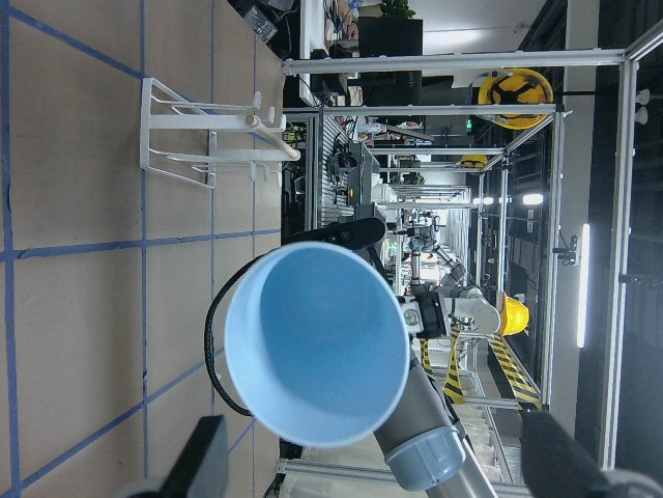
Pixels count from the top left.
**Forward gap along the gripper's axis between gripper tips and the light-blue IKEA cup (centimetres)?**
11 centimeters

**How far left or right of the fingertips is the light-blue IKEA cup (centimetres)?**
left: 2 centimeters

